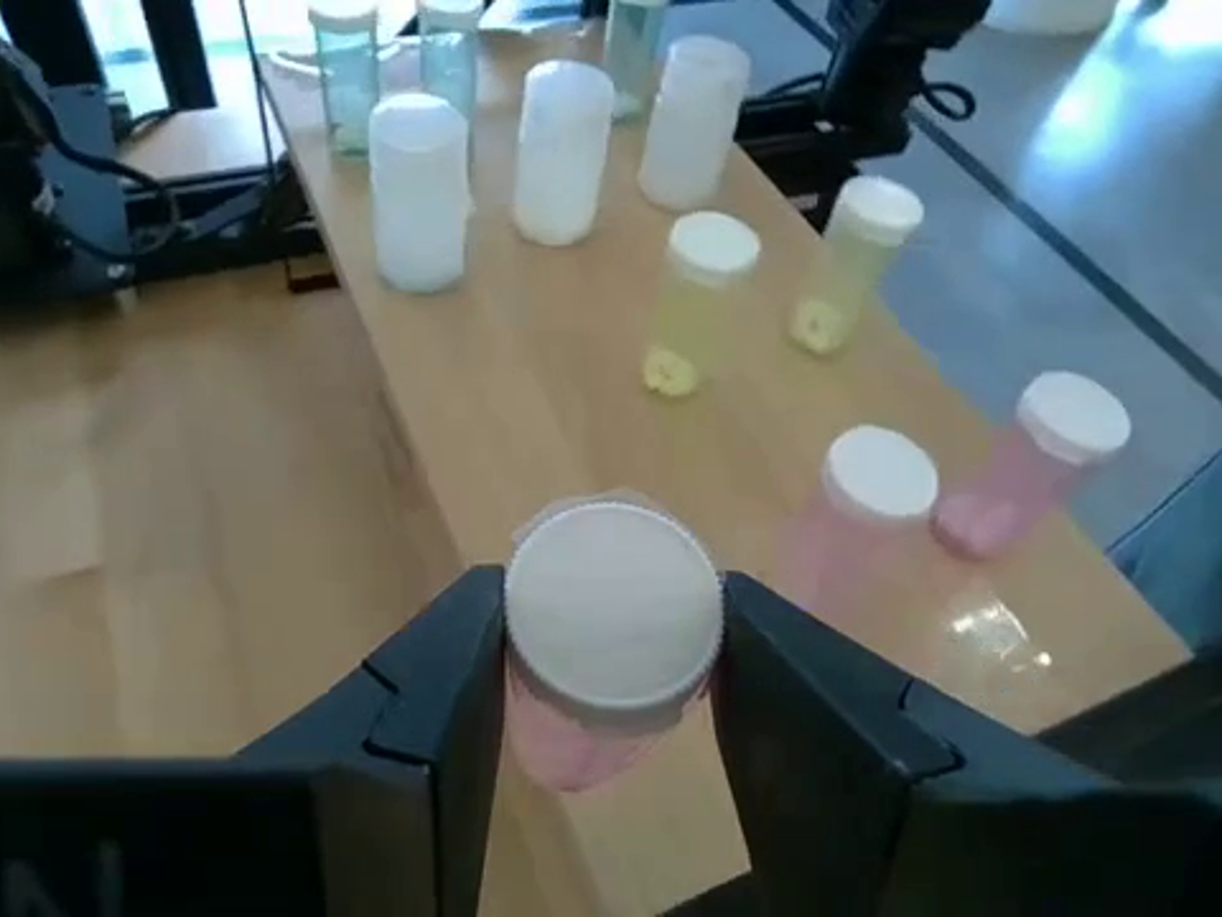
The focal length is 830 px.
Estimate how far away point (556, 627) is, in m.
0.10
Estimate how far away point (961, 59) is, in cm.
257.7
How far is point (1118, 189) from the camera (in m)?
2.20
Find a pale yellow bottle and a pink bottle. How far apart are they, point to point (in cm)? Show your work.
Pale yellow bottle: at (874, 220), depth ≈ 26.0 cm
Pink bottle: at (1073, 431), depth ≈ 21.2 cm
Offset across the image ≈ 7.6 cm
Depth offset = 26.0 - 21.2 = 4.8 cm
Straight-line distance = sqrt(offset across the image^2 + depth offset^2) = sqrt(7.6^2 + 4.8^2) = 9.0 cm
